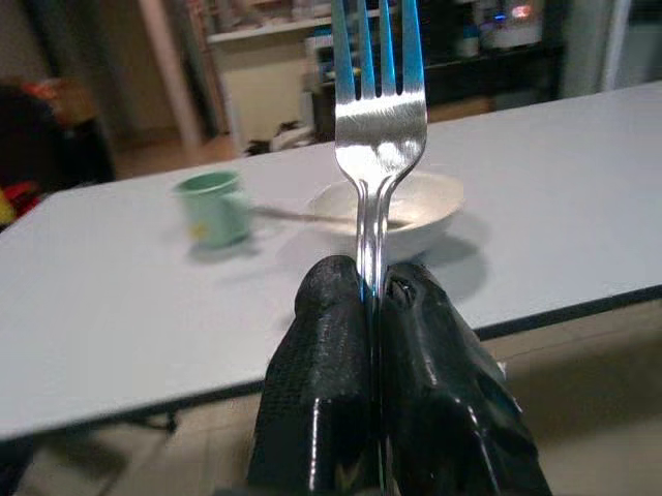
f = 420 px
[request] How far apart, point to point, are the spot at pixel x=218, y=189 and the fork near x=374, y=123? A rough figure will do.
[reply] 393 mm.
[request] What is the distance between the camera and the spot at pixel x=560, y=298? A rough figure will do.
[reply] 349 mm.
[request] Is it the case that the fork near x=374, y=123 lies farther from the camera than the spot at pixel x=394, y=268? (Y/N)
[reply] Y.
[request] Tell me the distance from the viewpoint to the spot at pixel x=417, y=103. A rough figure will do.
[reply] 117 mm.
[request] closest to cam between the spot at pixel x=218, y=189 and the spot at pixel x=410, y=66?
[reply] The spot at pixel x=410, y=66.
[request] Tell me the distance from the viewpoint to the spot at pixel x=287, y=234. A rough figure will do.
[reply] 524 mm.
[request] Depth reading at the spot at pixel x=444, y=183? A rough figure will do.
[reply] 456 mm.
